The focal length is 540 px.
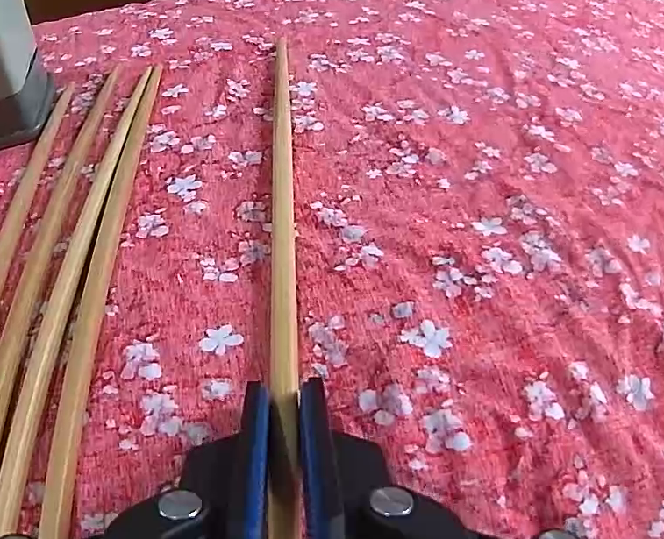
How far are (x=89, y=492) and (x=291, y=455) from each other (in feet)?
0.164

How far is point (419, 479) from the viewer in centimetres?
11.8

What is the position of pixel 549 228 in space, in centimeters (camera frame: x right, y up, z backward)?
(7.2, 1.3, -16.9)

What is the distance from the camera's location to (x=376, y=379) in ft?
0.443

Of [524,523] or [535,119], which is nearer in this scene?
[524,523]

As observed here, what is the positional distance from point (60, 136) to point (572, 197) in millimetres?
205

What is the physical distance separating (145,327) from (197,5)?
0.725 feet

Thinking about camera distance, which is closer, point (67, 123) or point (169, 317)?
point (169, 317)

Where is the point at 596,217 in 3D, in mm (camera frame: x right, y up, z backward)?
(94, 18, -176)

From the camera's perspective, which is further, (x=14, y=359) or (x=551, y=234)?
(x=551, y=234)

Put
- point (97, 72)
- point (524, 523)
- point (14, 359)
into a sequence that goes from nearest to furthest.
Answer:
1. point (524, 523)
2. point (14, 359)
3. point (97, 72)

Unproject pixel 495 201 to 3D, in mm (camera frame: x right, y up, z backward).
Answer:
(56, 23, -180)

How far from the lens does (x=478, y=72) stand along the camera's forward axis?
0.778 feet

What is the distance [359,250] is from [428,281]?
0.023 m

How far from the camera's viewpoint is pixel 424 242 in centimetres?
16.5

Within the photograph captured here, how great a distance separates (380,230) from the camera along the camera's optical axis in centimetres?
16.9

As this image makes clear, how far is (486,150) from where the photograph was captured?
0.199 meters

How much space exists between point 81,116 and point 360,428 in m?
0.179

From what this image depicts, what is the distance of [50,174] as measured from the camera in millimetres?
188

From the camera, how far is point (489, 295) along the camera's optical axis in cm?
15.2

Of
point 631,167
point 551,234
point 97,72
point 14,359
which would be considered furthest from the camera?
point 97,72

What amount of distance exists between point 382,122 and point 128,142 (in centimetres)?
9.9

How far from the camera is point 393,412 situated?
0.422 ft
